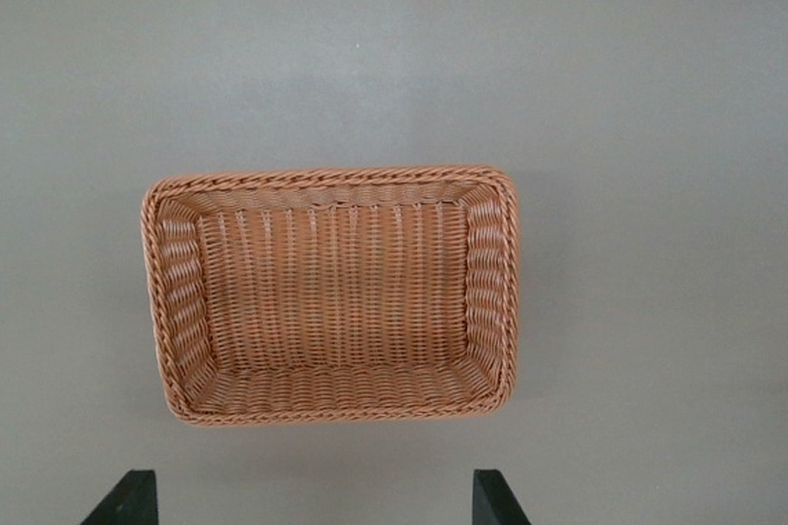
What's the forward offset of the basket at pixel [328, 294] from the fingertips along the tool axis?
The basket at pixel [328, 294] is 40 centimeters ahead.
